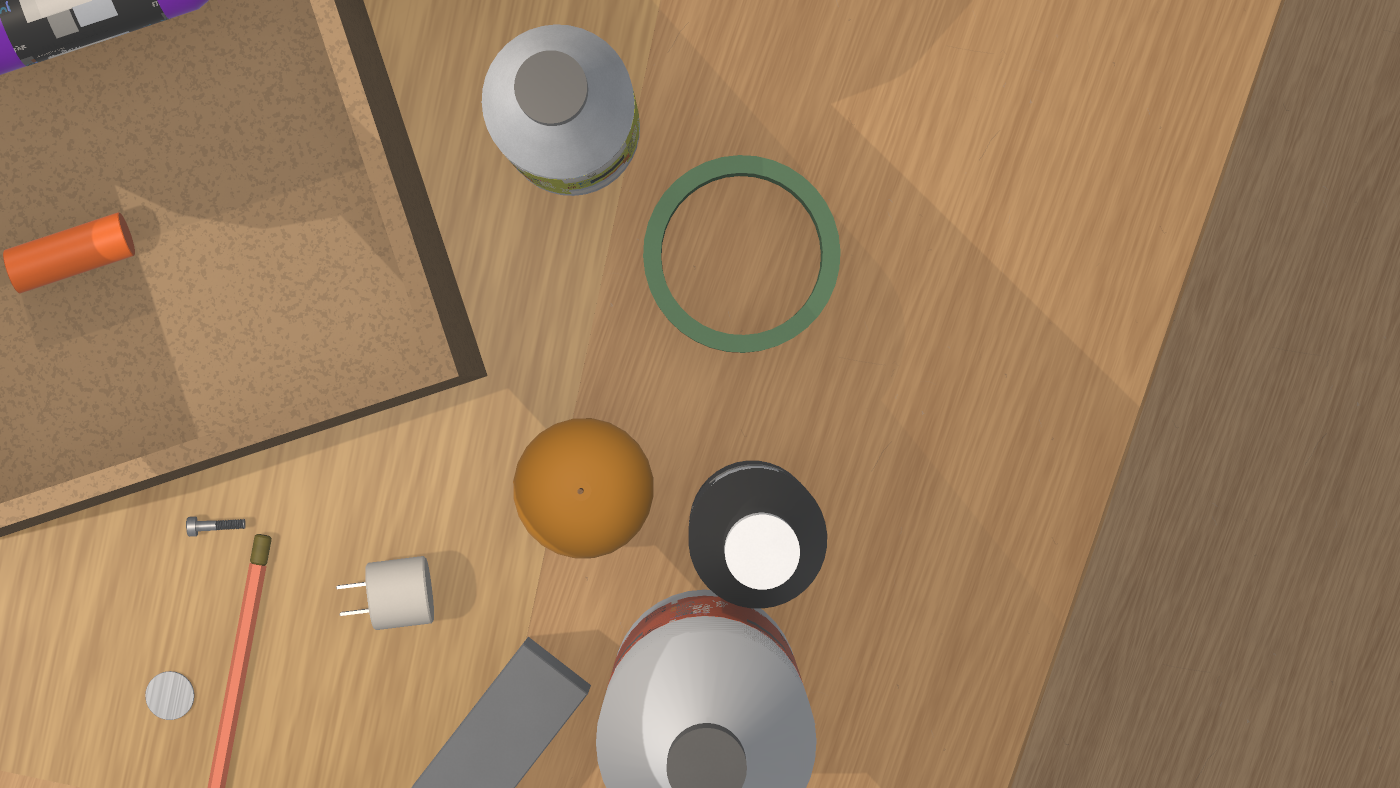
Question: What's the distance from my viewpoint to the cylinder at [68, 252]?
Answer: ~1.39 m

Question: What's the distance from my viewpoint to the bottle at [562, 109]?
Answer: ~1.21 m

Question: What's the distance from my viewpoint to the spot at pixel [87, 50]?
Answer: ~1.41 m

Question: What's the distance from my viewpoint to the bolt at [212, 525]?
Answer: ~1.41 m

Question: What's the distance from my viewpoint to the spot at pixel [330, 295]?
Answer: ~1.41 m

